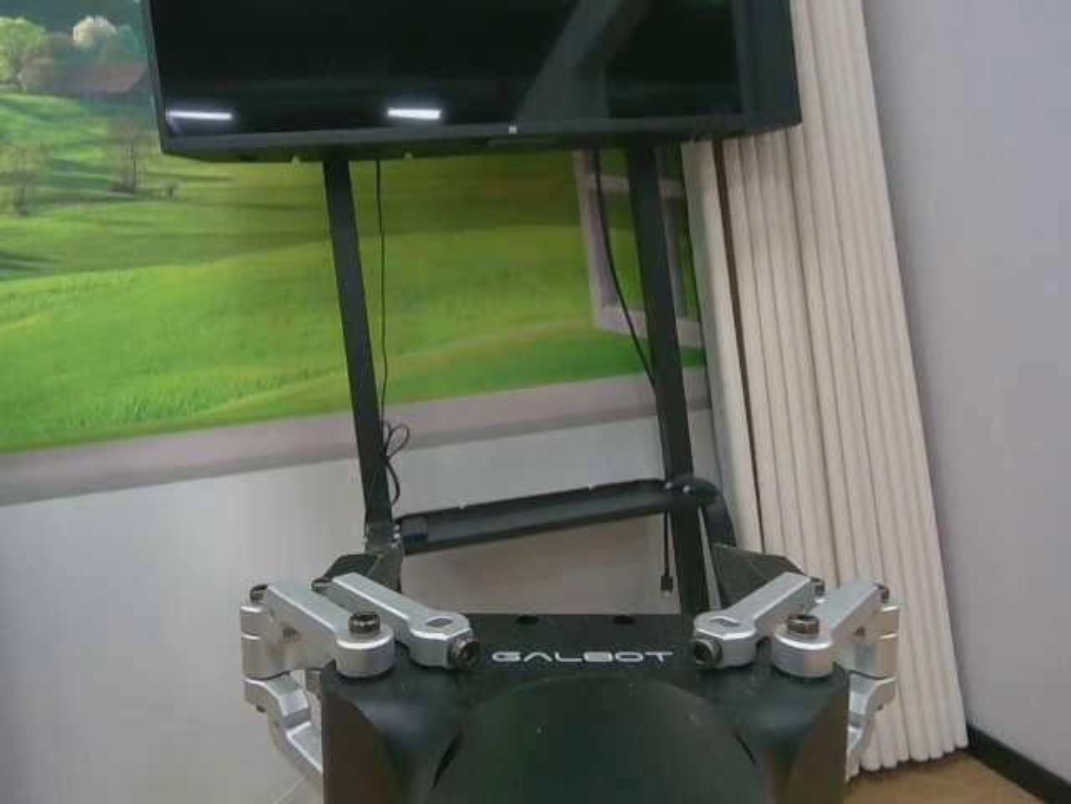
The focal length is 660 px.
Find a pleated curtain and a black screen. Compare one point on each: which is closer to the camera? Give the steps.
Pleated curtain: pixel (820, 369), depth ~ 114.4 cm
Black screen: pixel (454, 67), depth ~ 93.9 cm
Depths: 93.9 < 114.4
Closer: black screen
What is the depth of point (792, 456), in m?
1.14
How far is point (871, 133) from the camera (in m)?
1.16
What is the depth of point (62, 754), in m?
1.09
